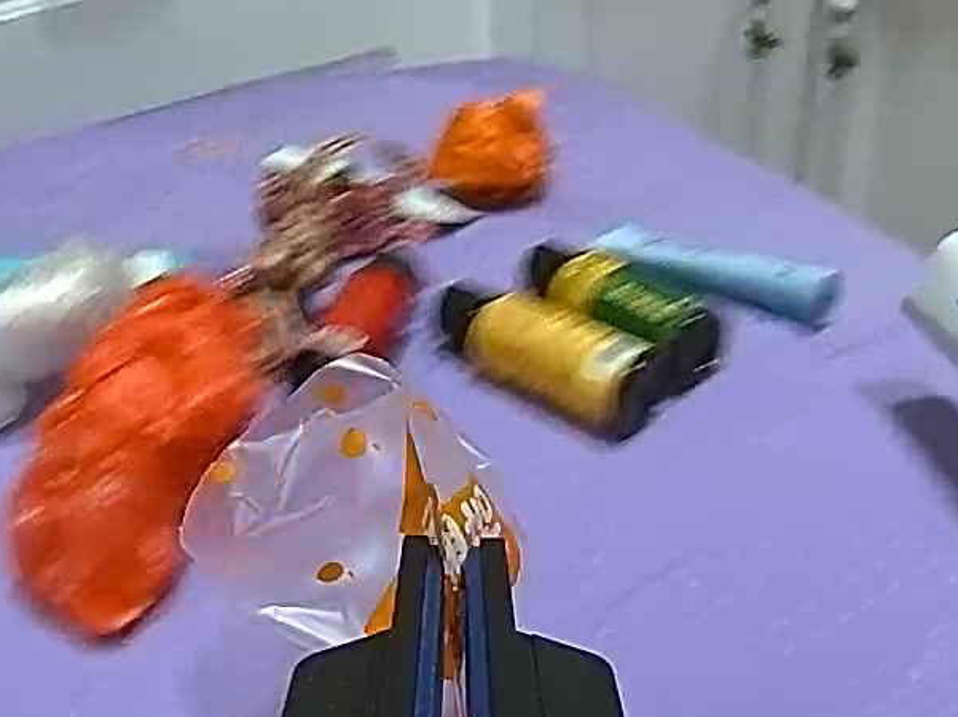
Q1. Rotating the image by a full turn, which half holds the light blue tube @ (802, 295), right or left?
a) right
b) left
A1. a

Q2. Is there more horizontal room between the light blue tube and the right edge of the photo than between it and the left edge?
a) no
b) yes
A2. a

